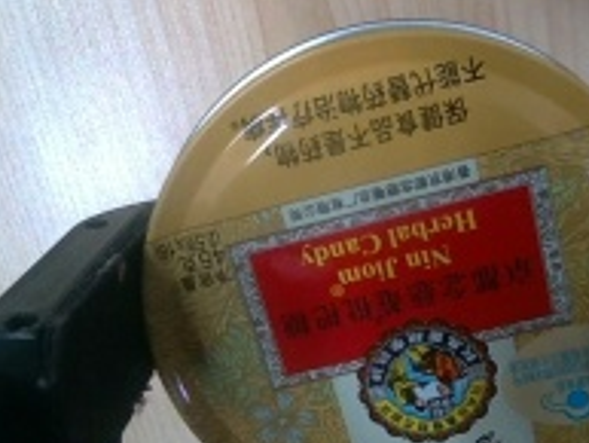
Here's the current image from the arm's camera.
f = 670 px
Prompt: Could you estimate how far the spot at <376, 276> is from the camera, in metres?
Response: Roughly 0.081 m.

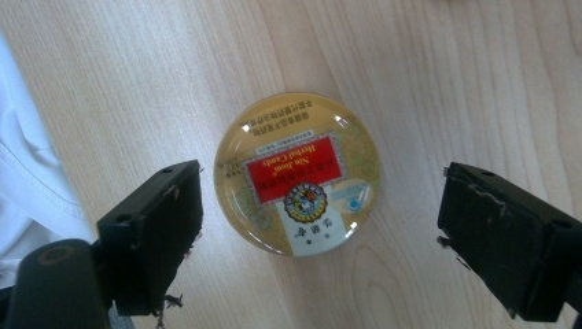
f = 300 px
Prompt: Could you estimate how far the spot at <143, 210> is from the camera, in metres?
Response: Roughly 0.065 m.

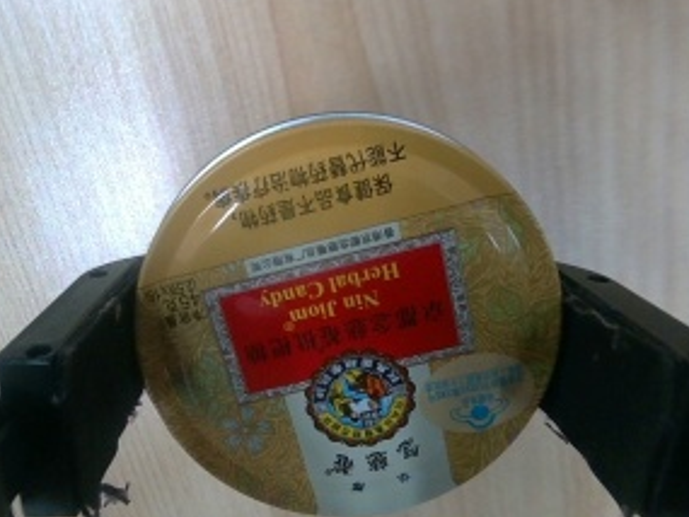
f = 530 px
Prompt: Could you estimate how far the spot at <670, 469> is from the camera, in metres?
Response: Roughly 0.072 m.

